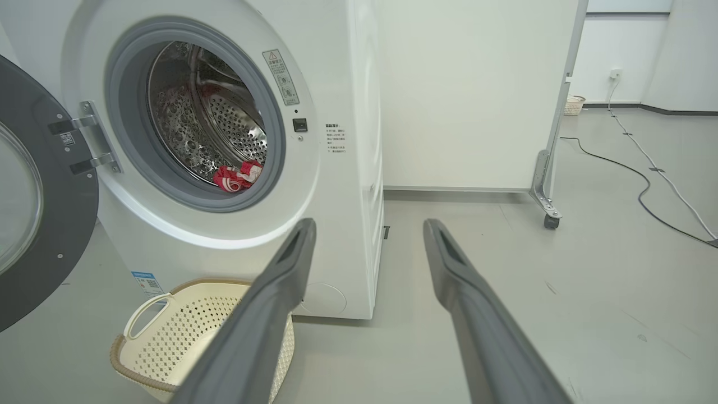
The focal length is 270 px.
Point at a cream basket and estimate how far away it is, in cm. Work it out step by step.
Pixel: (155, 355)
Endpoints: (134, 381), (206, 279)
Span in pixels = √((206 − 134)² + (381 − 279)²) = 125 px
Real span ≈ 23.0 cm
Depth = focal length × real span ÷ span in pixels = 270 × 23.0 ÷ 125 = 49.7 cm
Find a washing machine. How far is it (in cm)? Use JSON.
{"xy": [270, 58], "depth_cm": 39.8}
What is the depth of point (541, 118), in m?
0.911
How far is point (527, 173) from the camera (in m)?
1.010
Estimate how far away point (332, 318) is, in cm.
68.2
